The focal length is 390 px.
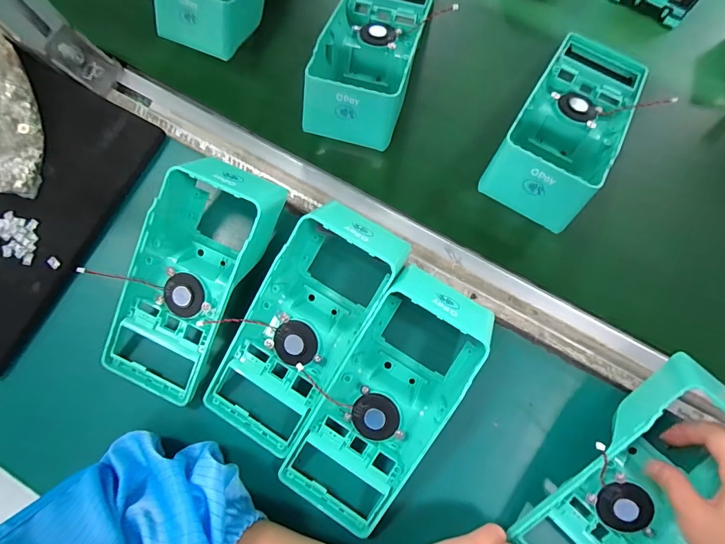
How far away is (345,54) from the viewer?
363 mm

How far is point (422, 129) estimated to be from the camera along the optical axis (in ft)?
1.178

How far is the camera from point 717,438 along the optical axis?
0.830 ft

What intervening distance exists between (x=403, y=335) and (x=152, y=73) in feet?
1.204

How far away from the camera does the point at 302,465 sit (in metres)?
0.308

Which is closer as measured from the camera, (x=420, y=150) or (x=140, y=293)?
(x=140, y=293)

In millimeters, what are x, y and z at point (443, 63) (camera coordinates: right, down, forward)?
(78, -202, 381)

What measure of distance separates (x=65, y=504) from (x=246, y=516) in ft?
0.362

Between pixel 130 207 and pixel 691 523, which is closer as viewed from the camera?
pixel 691 523

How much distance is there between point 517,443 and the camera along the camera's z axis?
0.996 ft

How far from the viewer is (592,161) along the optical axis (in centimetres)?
33.8

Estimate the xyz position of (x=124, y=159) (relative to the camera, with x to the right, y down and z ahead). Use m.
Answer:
(-0.214, -0.102, 0.354)

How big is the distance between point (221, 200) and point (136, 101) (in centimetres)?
14.3

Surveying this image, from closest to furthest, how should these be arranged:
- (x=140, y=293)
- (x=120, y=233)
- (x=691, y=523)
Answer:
(x=691, y=523) < (x=140, y=293) < (x=120, y=233)

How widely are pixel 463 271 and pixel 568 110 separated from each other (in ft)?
0.553

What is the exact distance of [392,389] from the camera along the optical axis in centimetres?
29.7

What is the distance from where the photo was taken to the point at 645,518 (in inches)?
10.60

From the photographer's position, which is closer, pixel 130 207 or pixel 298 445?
pixel 298 445

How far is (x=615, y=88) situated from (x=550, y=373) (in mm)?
256

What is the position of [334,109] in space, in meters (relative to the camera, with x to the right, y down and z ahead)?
(-0.023, -0.135, 0.326)

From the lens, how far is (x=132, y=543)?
0.229 meters

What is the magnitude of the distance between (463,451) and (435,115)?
288mm

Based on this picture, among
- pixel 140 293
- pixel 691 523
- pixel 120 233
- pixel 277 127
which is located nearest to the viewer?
pixel 691 523
